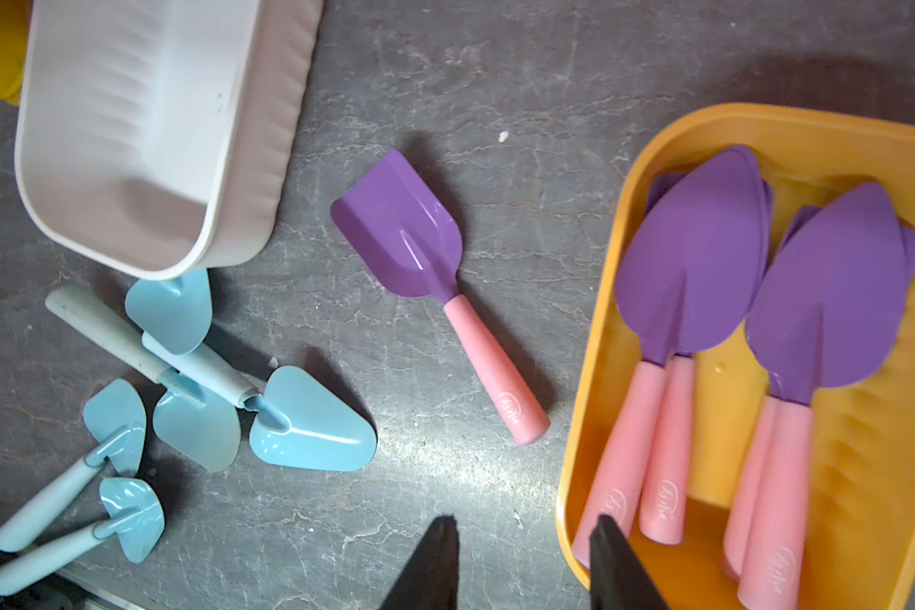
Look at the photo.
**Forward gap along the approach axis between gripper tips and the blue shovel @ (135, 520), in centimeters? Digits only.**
17.2

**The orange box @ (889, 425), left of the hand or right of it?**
right

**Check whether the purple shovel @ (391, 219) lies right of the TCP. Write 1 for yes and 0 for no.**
0

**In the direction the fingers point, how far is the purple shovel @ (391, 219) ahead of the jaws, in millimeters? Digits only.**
220

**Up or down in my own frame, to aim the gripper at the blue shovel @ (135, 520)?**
down

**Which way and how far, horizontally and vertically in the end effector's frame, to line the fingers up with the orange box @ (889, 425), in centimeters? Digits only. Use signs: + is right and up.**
19.3, -5.7

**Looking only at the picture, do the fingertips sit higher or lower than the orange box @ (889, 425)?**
lower

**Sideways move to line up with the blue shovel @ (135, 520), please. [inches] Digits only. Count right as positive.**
-13.1

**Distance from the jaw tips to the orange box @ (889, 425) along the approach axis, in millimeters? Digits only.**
104

